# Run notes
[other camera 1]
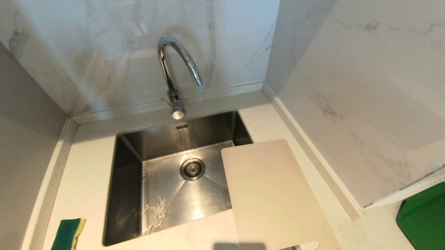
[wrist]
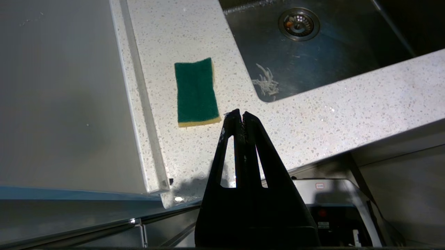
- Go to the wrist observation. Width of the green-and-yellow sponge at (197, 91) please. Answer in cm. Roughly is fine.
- approximately 5 centimeters
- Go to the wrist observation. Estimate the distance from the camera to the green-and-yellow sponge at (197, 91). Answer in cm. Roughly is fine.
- approximately 33 centimeters
